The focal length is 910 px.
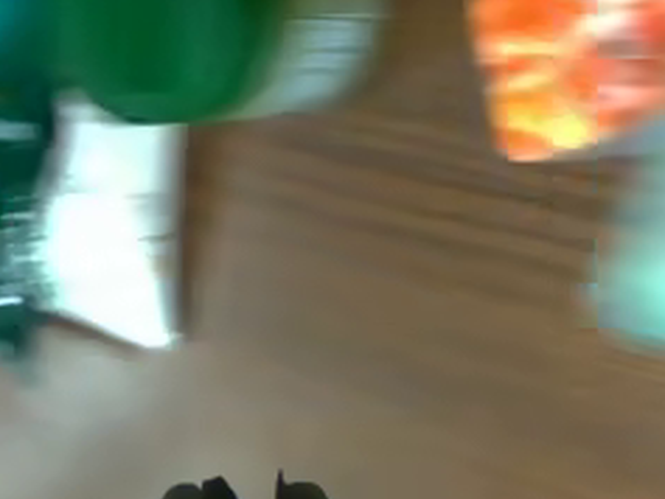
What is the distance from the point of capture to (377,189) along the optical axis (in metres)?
0.30

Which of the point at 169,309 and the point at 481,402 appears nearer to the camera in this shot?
the point at 481,402

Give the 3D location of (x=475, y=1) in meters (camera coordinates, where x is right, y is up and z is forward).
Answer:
(0.042, 0.074, 0.274)

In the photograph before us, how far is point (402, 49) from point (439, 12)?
1.6 centimetres

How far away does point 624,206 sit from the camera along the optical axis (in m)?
0.26

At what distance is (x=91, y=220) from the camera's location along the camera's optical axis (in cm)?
33.1

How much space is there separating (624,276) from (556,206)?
2.7 centimetres

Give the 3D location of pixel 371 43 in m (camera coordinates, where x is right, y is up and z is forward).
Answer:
(0.012, 0.066, 0.290)

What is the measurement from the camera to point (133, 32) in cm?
23.5

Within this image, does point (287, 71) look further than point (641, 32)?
Yes

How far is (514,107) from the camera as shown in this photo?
250mm

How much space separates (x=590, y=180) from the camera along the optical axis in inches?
10.55

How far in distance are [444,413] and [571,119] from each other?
0.365ft

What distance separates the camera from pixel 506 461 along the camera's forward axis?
0.30 m

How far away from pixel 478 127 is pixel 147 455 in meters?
0.20

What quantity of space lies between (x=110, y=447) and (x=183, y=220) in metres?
0.11

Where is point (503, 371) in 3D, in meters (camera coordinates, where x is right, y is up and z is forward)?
(0.052, -0.037, 0.293)

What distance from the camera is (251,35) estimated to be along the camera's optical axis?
0.745 ft

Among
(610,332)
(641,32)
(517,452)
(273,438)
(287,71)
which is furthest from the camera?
(273,438)

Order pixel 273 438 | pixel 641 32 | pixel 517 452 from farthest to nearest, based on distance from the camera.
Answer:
1. pixel 273 438
2. pixel 517 452
3. pixel 641 32

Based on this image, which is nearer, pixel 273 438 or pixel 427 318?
pixel 427 318

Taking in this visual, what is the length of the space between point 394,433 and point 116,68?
0.512 ft

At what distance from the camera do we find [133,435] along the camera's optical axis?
382mm
